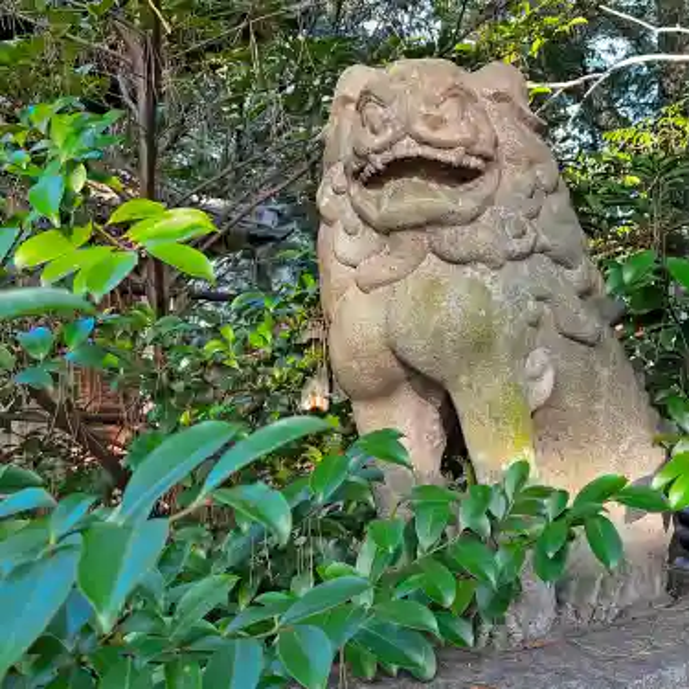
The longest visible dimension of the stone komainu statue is 2.7 ft.
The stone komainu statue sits 5.6 ft from the camera.
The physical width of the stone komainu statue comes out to 1.2 ft.
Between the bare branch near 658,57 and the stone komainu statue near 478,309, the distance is 5.4 ft.
